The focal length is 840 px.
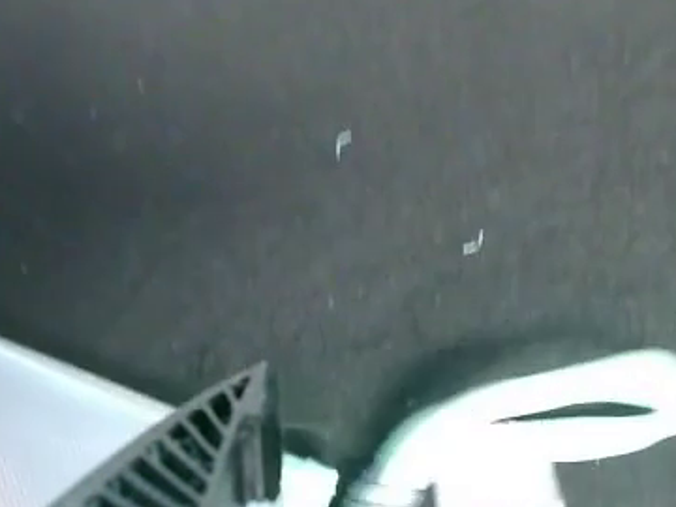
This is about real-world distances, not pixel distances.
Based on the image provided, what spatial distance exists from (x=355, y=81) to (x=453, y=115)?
3.8cm

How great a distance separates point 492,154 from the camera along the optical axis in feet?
1.00

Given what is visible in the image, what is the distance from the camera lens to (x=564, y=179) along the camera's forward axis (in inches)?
11.91

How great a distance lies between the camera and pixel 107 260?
0.30 m

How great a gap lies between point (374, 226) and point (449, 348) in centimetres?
5.0

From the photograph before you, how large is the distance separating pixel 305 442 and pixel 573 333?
0.10 metres

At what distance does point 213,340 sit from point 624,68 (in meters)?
0.18

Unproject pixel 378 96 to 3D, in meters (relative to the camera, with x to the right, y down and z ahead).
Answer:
(0.015, -0.058, 0.311)

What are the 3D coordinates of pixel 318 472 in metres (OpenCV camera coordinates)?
(-0.006, 0.072, 0.278)

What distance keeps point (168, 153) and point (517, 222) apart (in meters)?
0.13

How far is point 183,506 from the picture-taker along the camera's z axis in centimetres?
10.3

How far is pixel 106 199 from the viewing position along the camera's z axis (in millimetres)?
303

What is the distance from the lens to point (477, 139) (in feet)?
1.00

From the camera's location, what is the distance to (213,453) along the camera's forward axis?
114 mm

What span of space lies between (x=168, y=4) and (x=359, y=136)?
8.9 cm

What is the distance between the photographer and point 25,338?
0.953 ft

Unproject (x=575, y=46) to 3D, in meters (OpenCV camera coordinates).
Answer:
(0.088, -0.077, 0.315)

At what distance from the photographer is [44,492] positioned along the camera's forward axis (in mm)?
276
